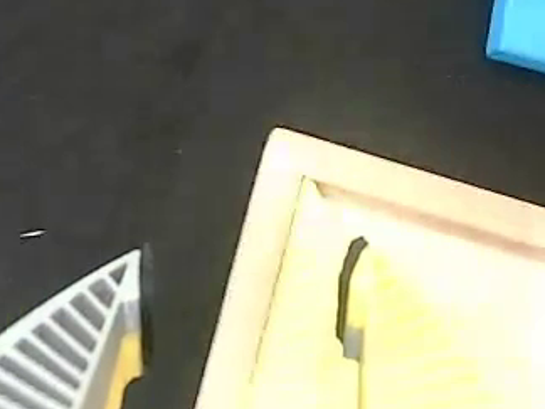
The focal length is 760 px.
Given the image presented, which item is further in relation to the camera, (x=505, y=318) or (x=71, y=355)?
(x=505, y=318)

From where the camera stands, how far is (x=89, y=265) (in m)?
0.182

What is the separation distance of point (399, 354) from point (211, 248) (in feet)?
0.288

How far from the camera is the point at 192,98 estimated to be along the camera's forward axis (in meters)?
0.189

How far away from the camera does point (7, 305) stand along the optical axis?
0.177 m

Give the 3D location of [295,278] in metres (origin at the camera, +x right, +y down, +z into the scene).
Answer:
(0.005, 0.018, 0.193)

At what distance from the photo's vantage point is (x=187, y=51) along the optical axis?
7.45 inches

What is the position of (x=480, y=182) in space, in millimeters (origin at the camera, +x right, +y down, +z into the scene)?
(54, -6, 207)

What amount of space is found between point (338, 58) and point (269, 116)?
24 mm

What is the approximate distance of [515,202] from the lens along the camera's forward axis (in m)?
0.206

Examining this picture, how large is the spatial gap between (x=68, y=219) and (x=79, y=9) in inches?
2.05

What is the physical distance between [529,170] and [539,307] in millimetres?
35

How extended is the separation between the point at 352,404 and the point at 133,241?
0.220ft

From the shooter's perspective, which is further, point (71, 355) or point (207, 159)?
point (207, 159)

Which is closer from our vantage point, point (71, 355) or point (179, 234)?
point (71, 355)

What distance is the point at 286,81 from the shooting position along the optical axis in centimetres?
19.5

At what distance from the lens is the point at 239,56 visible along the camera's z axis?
193 millimetres

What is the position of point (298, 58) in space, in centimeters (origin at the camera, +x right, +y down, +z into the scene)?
(0.7, -3.8, 19.6)

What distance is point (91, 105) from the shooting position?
18.3 centimetres

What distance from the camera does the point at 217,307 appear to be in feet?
0.620
